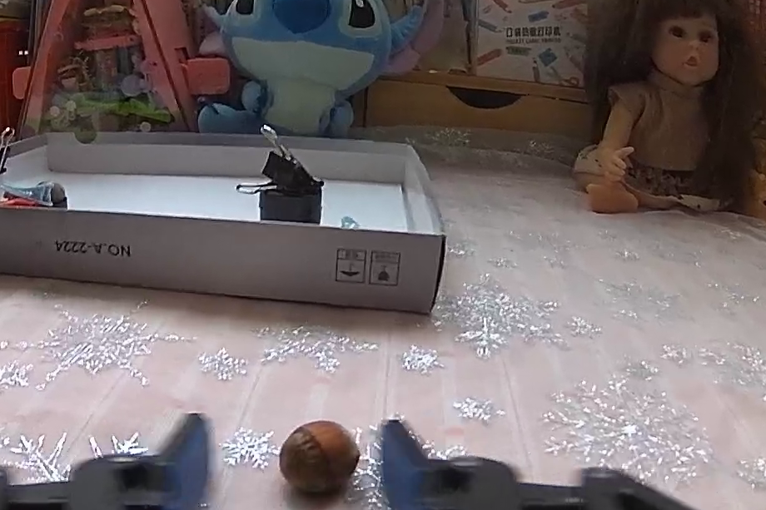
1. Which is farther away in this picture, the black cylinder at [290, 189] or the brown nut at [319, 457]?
the black cylinder
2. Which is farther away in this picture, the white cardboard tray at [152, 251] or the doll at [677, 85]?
the doll
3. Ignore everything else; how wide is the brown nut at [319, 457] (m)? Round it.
~0.02 m
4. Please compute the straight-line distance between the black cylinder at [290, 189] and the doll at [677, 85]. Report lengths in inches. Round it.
~15 in
